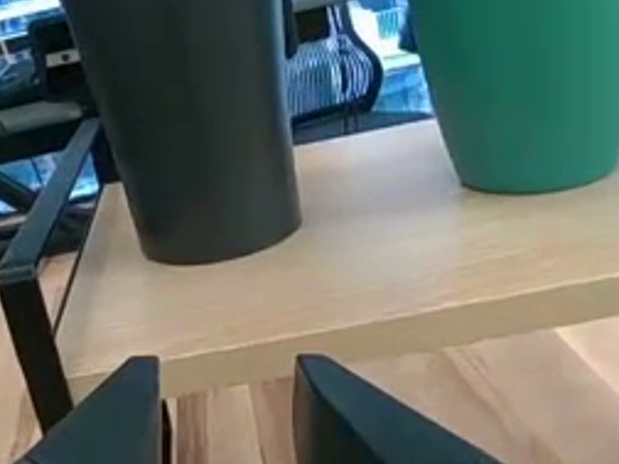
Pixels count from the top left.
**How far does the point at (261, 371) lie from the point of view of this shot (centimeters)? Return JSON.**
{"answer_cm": 21.4}

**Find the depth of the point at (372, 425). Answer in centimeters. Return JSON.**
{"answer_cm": 8.4}

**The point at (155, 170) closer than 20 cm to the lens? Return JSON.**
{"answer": false}

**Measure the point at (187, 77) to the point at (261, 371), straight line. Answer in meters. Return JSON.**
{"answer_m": 0.093}

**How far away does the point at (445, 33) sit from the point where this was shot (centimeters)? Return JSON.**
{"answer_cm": 27.1}

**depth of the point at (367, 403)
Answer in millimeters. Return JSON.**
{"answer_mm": 90}

